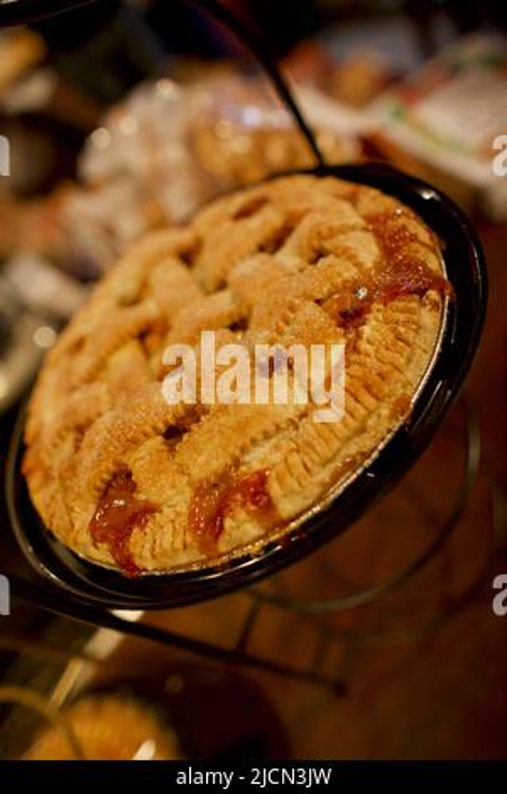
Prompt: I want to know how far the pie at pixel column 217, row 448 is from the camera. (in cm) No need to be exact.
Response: 47 cm.

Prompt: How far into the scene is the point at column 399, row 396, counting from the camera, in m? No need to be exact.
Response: Roughly 0.47 m.

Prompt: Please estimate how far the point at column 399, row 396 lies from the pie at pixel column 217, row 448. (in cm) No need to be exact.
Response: Best guess: 9 cm.

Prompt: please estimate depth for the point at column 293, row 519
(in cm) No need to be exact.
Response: It's 47 cm away.

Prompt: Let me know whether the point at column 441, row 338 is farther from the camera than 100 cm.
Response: no

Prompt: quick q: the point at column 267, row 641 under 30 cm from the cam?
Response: no

